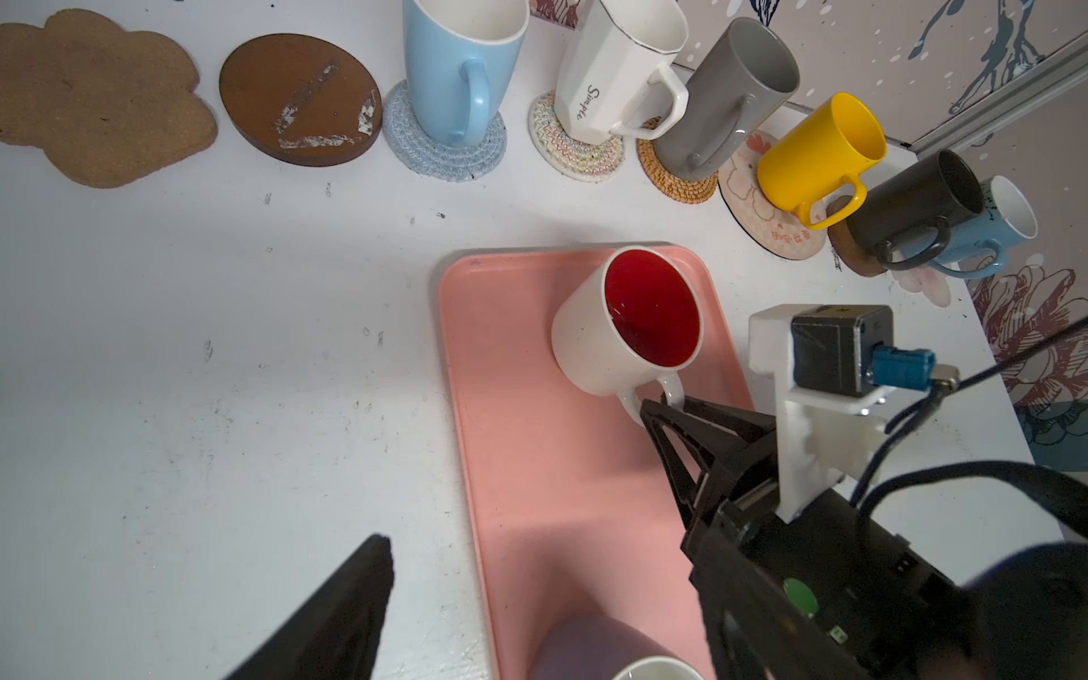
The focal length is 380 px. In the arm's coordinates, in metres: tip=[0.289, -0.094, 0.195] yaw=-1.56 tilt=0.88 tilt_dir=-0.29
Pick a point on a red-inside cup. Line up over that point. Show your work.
Red-inside cup: pixel (647, 293)
Spot straight below the gripper: (443, 511)
Error right in the image ≈ 0.135 m
Error up in the image ≈ 0.144 m
Image right, in the arm's axes = (cos(yaw), sin(yaw)) = (cos(-1.56), sin(-1.56)) = (0.011, -1.000)
Image up, in the arm's axes = (-sin(yaw), cos(yaw)) = (1.000, 0.011)
Move = error right × image right + error up × image up = 0.135 × (0.011, -1.000) + 0.144 × (1.000, 0.011) = (0.145, -0.133) m
Goal = tip + move = (0.289, -0.094) + (0.145, -0.133) = (0.434, -0.227) m
Distance to move = √(0.145² + (-0.133)²) = 0.197 m
Already lined up (within 0.02 m)? 0.197 ≥ 0.02, so no
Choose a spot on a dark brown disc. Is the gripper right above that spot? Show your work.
Dark brown disc: pixel (300, 95)
Spot straight below the gripper: (443, 511)
Error right in the image ≈ -0.132 m
Error up in the image ≈ 0.277 m
Image right, in the arm's axes = (cos(yaw), sin(yaw)) = (cos(-1.56), sin(-1.56)) = (0.011, -1.000)
Image up, in the arm's axes = (-sin(yaw), cos(yaw)) = (1.000, 0.011)
Move = error right × image right + error up × image up = -0.132 × (0.011, -1.000) + 0.277 × (1.000, 0.011) = (0.276, 0.135) m
Goal = tip + move = (0.289, -0.094) + (0.276, 0.135) = (0.565, 0.041) m
Distance to move = √(0.276² + 0.135²) = 0.307 m
Lined up (within 0.02 m)? 0.307 ≥ 0.02, so no
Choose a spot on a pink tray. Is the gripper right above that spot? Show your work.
Pink tray: pixel (576, 518)
Spot straight below the gripper: (443, 511)
Error right in the image ≈ 0.096 m
Error up in the image ≈ -0.006 m
Image right, in the arm's axes = (cos(yaw), sin(yaw)) = (cos(-1.56), sin(-1.56)) = (0.011, -1.000)
Image up, in the arm's axes = (-sin(yaw), cos(yaw)) = (1.000, 0.011)
Move = error right × image right + error up × image up = 0.096 × (0.011, -1.000) + (-0.006) × (1.000, 0.011) = (-0.005, -0.096) m
Goal = tip + move = (0.289, -0.094) + (-0.005, -0.096) = (0.284, -0.190) m
Distance to move = √((-0.005)² + (-0.096)²) = 0.096 m
Lined up (within 0.02 m)? 0.096 ≥ 0.02, so no
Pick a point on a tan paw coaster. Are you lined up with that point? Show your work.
Tan paw coaster: pixel (100, 102)
Spot straight below the gripper: (443, 511)
Error right in the image ≈ -0.241 m
Error up in the image ≈ 0.236 m
Image right, in the arm's axes = (cos(yaw), sin(yaw)) = (cos(-1.56), sin(-1.56)) = (0.011, -1.000)
Image up, in the arm's axes = (-sin(yaw), cos(yaw)) = (1.000, 0.011)
Move = error right × image right + error up × image up = -0.241 × (0.011, -1.000) + 0.236 × (1.000, 0.011) = (0.233, 0.244) m
Goal = tip + move = (0.289, -0.094) + (0.233, 0.244) = (0.522, 0.150) m
Distance to move = √(0.233² + 0.244²) = 0.337 m
Lined up (within 0.02 m)? 0.337 ≥ 0.02, so no
